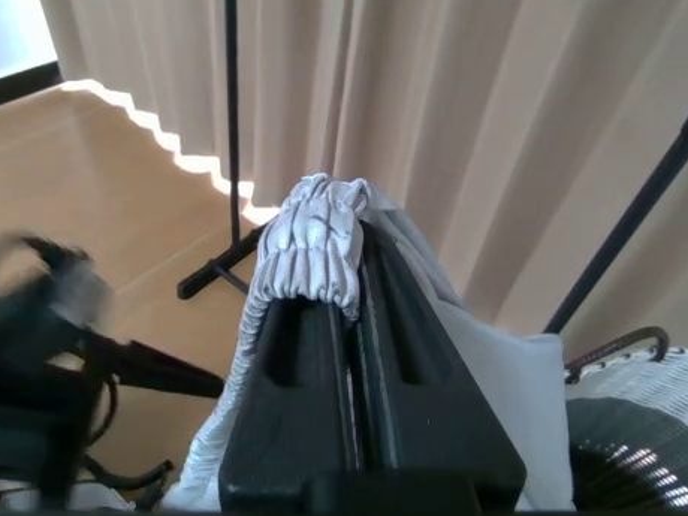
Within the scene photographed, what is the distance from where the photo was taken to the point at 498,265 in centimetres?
104.5

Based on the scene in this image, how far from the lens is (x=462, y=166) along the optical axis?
929 millimetres

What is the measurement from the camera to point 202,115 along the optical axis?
134.9 cm

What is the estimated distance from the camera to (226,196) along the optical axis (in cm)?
139.8

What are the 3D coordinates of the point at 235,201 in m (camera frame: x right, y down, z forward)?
(-0.287, -0.152, 1.285)

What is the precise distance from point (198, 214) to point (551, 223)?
892mm

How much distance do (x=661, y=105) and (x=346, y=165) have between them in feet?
1.857

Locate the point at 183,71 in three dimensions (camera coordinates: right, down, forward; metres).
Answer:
(-0.415, -0.484, 1.233)

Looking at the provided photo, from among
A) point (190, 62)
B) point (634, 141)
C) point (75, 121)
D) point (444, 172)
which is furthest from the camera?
point (75, 121)

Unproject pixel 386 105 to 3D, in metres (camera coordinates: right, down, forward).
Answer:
(0.080, -0.289, 0.935)

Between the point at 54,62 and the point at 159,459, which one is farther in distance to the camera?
the point at 54,62

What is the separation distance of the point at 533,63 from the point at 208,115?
897mm

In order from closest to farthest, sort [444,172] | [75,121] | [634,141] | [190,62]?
[634,141]
[444,172]
[190,62]
[75,121]

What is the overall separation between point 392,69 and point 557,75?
0.272m

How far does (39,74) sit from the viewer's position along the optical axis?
1726 millimetres

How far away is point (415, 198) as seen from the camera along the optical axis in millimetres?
1029

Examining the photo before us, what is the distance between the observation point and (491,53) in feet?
2.530

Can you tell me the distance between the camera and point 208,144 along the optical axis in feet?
4.685

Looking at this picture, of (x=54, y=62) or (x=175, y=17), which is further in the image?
(x=54, y=62)

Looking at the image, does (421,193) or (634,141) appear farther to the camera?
(421,193)

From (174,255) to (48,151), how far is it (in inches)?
25.04

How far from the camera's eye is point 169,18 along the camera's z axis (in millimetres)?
1115

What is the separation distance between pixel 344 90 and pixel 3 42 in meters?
1.466
